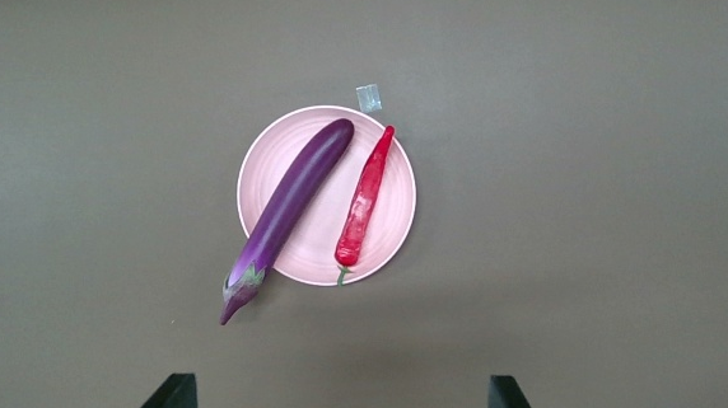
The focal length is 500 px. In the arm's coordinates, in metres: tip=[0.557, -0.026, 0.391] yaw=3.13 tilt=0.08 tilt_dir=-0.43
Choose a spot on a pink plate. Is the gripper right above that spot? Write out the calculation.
Pink plate: pixel (404, 196)
Where the gripper would land: (393, 238)
Gap right in the picture: about 0.012 m
Gap up in the picture: about 0.045 m
Picture right, in the arm's axes = (cos(yaw), sin(yaw)) = (cos(3.13), sin(3.13)) = (-1.000, 0.012)
Picture up, in the arm's axes = (-sin(yaw), cos(yaw)) = (-0.012, -1.000)
Move = gap right * picture right + gap up * picture up = 0.012 * (-1.000, 0.012) + 0.045 * (-0.012, -1.000) = (-0.013, -0.045) m
Target = tip + move = (0.557, -0.026) + (-0.013, -0.045) = (0.544, -0.071) m
Distance to move = sqrt((-0.013)^2 + (-0.045)^2) = 0.047 m
Lined up (within 0.02 m)? 0.047 >= 0.02, so no
